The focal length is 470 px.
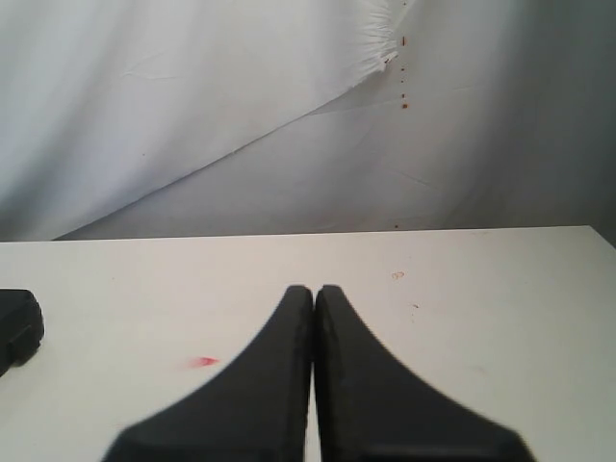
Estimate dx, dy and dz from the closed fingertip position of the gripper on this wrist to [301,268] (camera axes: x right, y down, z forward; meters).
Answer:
(-0.009, 0.039, 0.492)

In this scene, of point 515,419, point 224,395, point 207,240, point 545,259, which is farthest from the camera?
point 207,240

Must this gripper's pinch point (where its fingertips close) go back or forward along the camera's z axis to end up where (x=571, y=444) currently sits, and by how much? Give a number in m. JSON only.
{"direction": "forward", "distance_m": 0.227}

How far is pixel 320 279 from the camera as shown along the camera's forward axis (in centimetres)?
58.2

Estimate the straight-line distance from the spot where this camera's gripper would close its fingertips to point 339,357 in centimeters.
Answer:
4.0

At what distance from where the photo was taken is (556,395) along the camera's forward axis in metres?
0.392

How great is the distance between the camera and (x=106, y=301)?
1.854 feet

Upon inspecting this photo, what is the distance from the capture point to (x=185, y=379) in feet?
1.419

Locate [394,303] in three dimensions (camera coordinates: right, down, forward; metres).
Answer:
(0.096, 0.102, 0.525)

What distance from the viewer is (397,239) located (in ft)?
2.200

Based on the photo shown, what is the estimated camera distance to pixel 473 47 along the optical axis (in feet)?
2.756

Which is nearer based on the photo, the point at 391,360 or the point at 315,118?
the point at 391,360

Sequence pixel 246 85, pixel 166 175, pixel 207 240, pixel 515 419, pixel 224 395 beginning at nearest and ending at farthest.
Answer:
pixel 224 395 → pixel 515 419 → pixel 207 240 → pixel 246 85 → pixel 166 175

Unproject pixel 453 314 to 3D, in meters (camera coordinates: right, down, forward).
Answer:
(0.154, 0.108, 0.502)

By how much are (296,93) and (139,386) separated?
1.953ft

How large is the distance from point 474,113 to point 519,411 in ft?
2.056

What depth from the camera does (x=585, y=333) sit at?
0.464 meters

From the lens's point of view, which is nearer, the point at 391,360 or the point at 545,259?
the point at 391,360

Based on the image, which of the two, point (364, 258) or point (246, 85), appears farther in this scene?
point (246, 85)

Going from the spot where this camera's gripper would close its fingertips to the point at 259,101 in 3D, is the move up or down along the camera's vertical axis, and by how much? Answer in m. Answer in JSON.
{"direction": "up", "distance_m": 0.238}

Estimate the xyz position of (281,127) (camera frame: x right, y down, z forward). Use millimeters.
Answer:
(-49, -160, 901)

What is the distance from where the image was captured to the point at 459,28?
0.829 metres

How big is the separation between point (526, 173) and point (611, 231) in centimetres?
22.7

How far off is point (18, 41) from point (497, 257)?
0.861 m

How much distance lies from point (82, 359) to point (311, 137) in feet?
1.877

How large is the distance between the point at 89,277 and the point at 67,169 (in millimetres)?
404

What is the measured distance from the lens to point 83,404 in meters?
0.412
